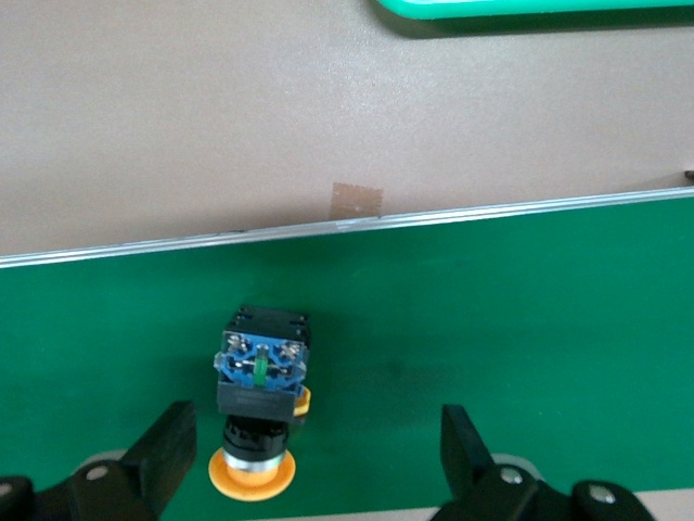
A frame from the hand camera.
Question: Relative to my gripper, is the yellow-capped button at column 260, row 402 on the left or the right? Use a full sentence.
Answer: The lateral correction needed for the yellow-capped button at column 260, row 402 is to the left.

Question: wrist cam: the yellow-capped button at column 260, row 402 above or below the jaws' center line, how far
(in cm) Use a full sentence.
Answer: In the eye-in-hand camera, the up/down gap between the gripper's aim and the yellow-capped button at column 260, row 402 is 0.7 centimetres up.

